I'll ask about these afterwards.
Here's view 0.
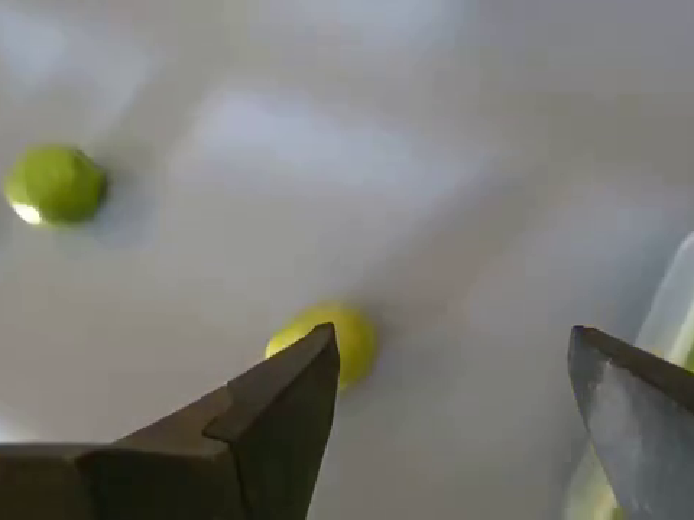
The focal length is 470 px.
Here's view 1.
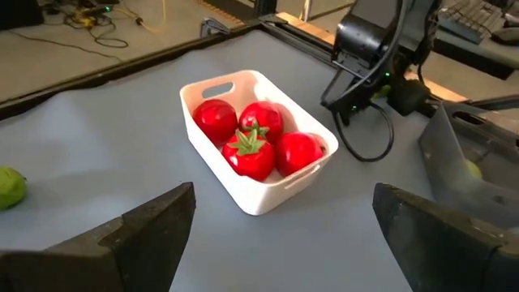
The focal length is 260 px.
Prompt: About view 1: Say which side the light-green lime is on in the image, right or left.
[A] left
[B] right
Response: [A]

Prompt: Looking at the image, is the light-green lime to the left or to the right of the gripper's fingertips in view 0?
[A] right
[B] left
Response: [B]

